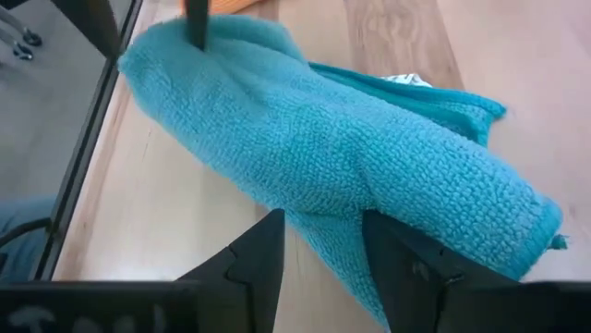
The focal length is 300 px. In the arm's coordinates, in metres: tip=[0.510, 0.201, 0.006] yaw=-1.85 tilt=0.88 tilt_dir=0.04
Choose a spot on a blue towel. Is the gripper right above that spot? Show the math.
Blue towel: at (337, 142)
Going straight down, the gripper lands at: (326, 218)
Gap right in the picture ≈ 0.009 m
Gap up in the picture ≈ 0.023 m
Picture right, in the arm's axes = (cos(yaw), sin(yaw)) = (cos(-1.85), sin(-1.85)) = (-0.276, -0.961)
Picture up, in the arm's axes = (-sin(yaw), cos(yaw)) = (0.961, -0.276)
Move = gap right × picture right + gap up × picture up = 0.009 × (-0.276, -0.961) + 0.023 × (0.961, -0.276) = (0.020, -0.015) m
Goal = tip + move = (0.510, 0.201) + (0.020, -0.015) = (0.530, 0.186) m
Length of the move = √(0.020² + (-0.015)²) = 0.025 m
Lined up (within 0.02 m)? 0.025 ≥ 0.02, so no
